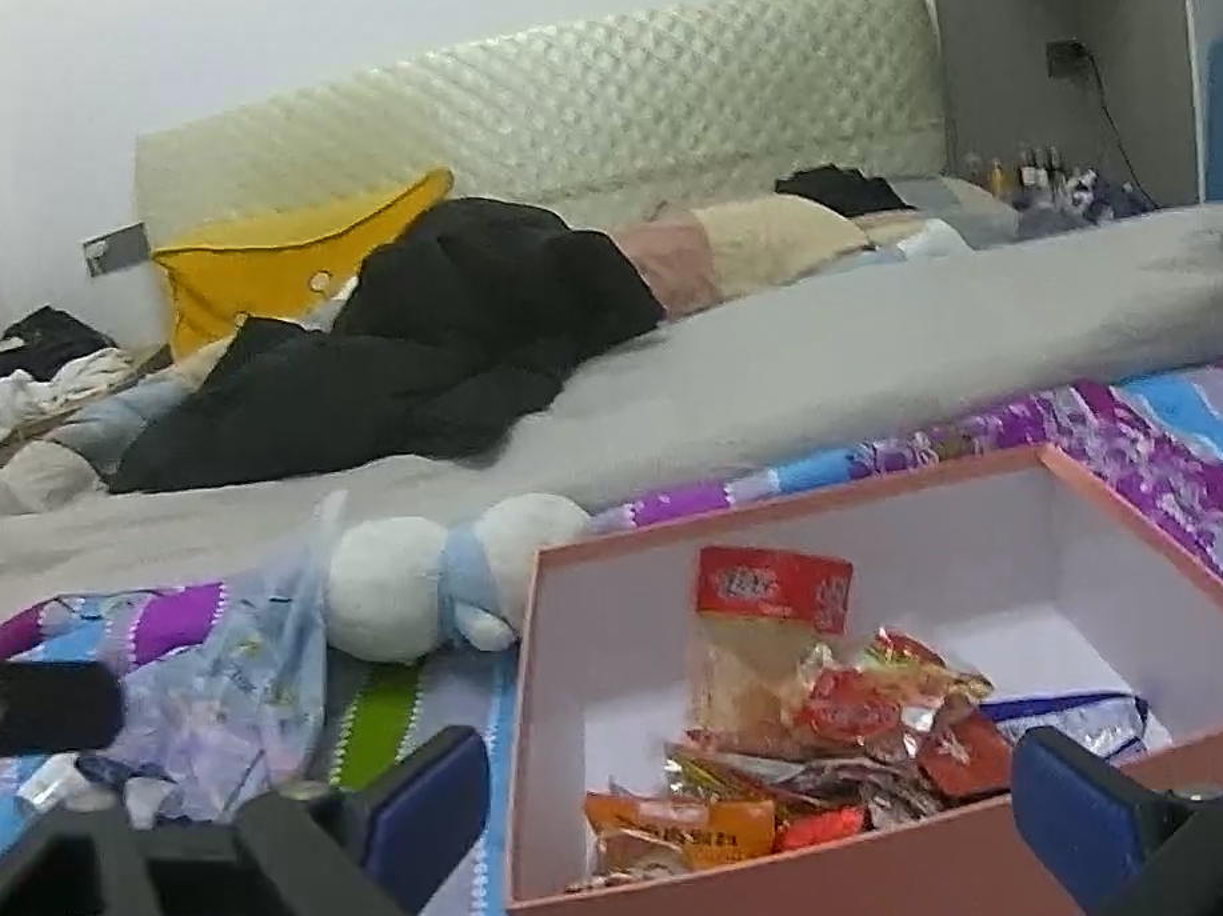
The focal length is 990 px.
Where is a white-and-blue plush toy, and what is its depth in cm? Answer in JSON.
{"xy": [414, 586], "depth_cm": 65.6}
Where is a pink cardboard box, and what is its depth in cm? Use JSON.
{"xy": [1006, 562], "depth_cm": 63.8}
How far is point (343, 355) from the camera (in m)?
0.98
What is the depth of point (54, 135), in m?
1.75
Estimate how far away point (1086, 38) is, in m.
2.10
